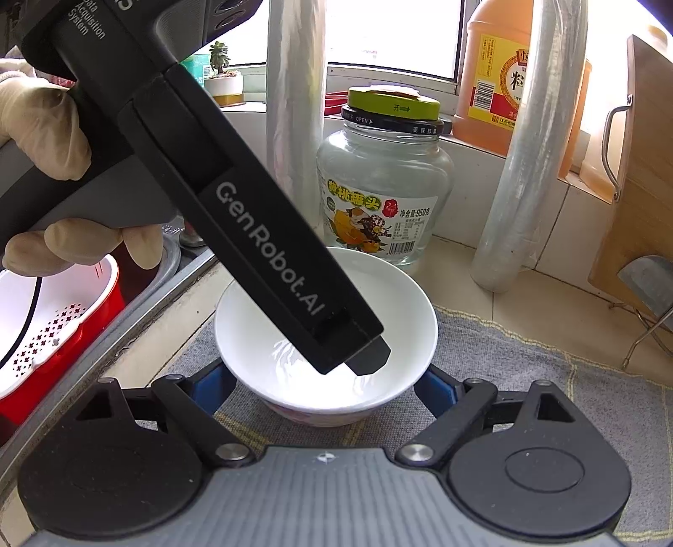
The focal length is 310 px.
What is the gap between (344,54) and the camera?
1.202 feet

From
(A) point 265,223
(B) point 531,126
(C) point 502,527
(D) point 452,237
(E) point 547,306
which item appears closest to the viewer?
(C) point 502,527

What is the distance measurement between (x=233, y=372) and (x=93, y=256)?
71mm

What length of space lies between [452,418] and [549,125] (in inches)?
8.85

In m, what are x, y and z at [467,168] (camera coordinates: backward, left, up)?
(-0.273, -0.142, 0.119)

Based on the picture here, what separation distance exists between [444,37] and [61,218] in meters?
0.458

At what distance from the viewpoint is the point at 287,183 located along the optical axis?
0.948ft

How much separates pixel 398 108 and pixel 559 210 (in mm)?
205

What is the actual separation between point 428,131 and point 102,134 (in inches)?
7.99

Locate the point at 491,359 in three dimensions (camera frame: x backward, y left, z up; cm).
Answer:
(-19.7, -11.9, -5.2)

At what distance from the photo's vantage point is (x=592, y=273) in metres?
0.194

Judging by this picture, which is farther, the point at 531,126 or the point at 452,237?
the point at 452,237

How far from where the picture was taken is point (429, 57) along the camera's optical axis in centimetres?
32.4

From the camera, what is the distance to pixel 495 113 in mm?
235

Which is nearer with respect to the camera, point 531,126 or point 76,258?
point 76,258

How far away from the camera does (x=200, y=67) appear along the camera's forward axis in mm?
370

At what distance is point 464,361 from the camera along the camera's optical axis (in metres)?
0.196

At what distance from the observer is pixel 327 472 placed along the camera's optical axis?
0.051m

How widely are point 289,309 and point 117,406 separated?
0.183 feet

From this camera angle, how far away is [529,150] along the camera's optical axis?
0.185 meters

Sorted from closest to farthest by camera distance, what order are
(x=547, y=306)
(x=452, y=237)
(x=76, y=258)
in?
1. (x=76, y=258)
2. (x=547, y=306)
3. (x=452, y=237)

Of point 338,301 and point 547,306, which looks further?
point 547,306

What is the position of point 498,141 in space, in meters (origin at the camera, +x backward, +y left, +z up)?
(-0.249, -0.170, 0.144)
